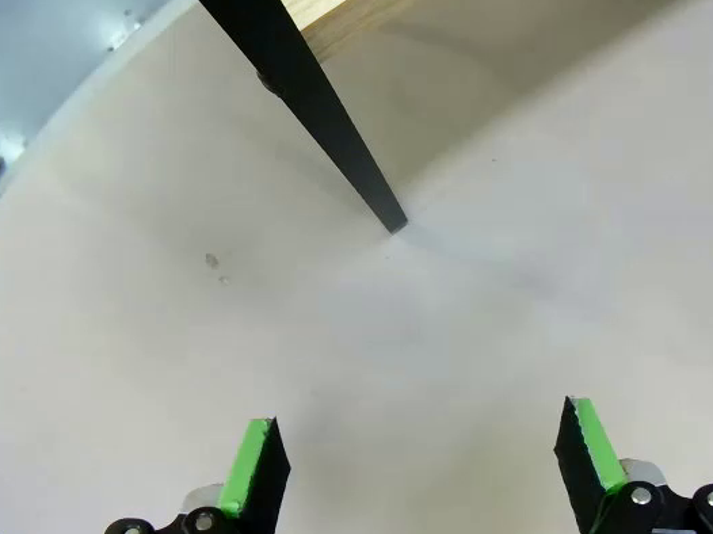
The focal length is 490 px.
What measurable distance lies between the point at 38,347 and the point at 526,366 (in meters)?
0.310

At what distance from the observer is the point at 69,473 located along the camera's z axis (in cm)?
27.4

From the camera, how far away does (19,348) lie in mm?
294

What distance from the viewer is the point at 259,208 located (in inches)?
10.32

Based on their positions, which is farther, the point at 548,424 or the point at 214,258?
the point at 214,258

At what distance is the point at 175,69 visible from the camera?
0.288 metres

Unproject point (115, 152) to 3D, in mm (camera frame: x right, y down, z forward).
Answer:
(-158, -75, 290)

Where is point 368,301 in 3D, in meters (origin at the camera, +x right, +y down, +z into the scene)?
(0.006, 0.017, 0.243)

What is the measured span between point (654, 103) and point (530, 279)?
122 millimetres

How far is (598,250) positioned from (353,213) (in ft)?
0.410

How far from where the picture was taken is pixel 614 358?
0.213 m

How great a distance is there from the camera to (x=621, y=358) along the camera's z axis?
213mm

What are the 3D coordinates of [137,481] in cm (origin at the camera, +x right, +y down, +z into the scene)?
(-13.6, 13.0, 26.1)

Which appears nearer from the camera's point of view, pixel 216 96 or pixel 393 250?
pixel 393 250

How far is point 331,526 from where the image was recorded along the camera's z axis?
0.234 meters

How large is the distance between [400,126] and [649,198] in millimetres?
136

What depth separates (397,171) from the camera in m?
0.248

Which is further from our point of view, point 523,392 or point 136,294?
point 136,294

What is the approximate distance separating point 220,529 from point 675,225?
240 millimetres

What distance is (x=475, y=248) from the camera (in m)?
0.235

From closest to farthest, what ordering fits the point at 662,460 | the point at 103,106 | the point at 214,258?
the point at 662,460
the point at 214,258
the point at 103,106

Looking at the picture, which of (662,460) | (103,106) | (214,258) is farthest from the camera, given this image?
(103,106)

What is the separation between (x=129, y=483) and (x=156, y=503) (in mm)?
22
